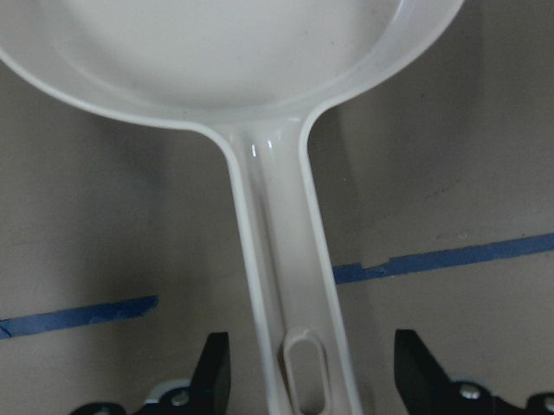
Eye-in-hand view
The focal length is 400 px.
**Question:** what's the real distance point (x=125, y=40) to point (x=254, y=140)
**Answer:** 3.9 inches

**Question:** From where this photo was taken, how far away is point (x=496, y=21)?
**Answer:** 8.5 inches

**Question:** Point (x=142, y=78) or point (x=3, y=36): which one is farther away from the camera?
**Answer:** point (x=142, y=78)

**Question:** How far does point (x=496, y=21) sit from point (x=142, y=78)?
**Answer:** 7.4 inches

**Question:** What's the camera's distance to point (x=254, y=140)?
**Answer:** 5.8 inches

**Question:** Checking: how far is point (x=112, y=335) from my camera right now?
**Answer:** 8.4 inches

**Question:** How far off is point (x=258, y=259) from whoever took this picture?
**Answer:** 5.5 inches

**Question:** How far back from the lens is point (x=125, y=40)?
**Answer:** 7.7 inches

